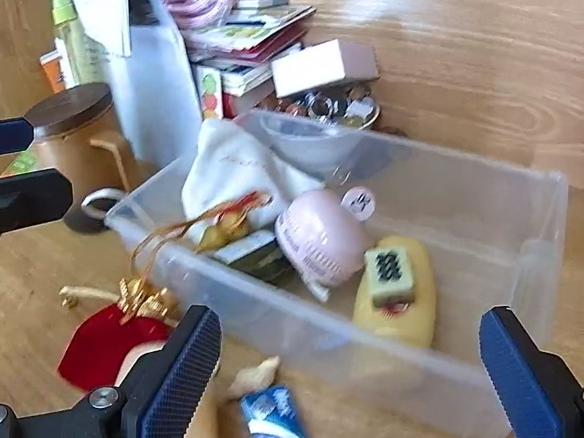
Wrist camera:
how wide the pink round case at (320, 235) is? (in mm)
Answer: around 48mm
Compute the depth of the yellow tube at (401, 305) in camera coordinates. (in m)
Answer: around 0.231m
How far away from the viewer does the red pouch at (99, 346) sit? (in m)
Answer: around 0.220m
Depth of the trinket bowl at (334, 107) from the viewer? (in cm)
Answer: around 36.3cm
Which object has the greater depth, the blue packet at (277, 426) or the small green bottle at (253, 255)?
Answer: the small green bottle
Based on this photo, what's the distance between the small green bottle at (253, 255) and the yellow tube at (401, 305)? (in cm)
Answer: around 9.1cm
